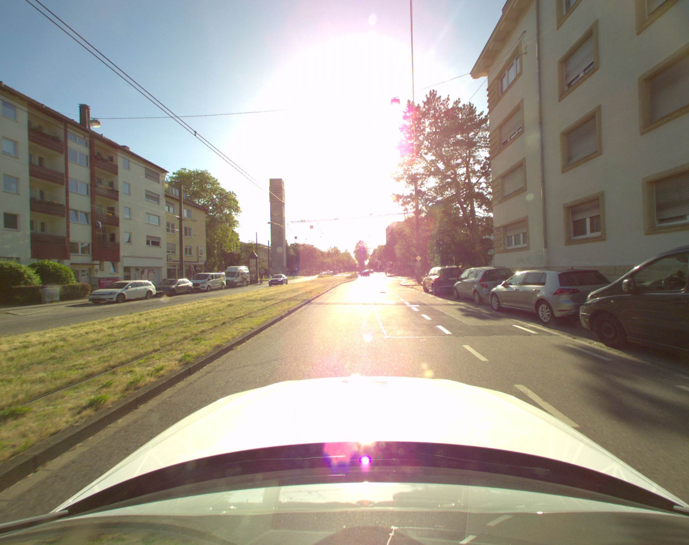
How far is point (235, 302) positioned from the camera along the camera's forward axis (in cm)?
1371

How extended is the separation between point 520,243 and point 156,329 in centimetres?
1736

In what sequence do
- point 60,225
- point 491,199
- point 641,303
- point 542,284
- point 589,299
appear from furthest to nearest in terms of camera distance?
1. point 60,225
2. point 491,199
3. point 542,284
4. point 589,299
5. point 641,303

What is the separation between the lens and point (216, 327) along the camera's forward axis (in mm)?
7621

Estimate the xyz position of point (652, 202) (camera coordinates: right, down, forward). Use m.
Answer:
(9.54, -2.14, 8.21)

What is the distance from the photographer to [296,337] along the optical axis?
672 centimetres

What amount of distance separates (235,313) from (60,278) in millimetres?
22422

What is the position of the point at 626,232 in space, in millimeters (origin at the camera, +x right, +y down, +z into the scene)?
(9522, -1322, 9035)

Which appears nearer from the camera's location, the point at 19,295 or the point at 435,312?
the point at 435,312

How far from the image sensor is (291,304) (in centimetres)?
1228

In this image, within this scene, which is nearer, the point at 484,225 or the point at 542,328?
the point at 542,328

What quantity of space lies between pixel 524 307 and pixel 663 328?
13.6 feet

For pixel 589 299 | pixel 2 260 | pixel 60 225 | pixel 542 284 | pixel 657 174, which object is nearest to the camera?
pixel 589 299

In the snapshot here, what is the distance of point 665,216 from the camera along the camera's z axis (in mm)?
7892

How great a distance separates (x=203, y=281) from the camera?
102 ft

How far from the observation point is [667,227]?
7.69 metres

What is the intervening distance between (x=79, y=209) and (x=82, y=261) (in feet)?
15.7

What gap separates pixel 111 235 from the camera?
108 feet

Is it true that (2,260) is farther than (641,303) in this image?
Yes

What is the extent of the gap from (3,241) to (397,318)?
29.8m

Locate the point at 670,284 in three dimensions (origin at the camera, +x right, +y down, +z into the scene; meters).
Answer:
(5.13, 0.19, 4.17)

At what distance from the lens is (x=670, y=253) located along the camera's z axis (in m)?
4.14

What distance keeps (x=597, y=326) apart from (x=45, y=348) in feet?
35.2
